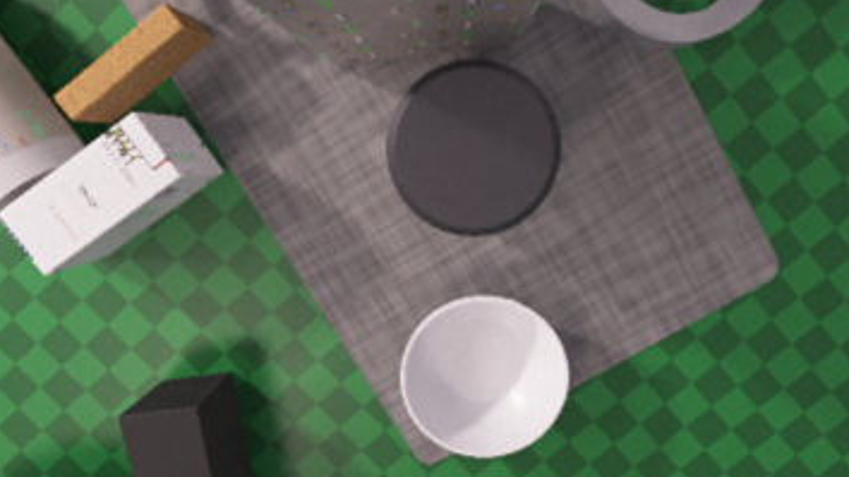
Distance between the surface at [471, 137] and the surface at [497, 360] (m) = 0.170
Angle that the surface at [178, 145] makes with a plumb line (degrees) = 0
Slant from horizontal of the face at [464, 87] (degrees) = 0
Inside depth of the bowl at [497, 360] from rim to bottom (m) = 0.031
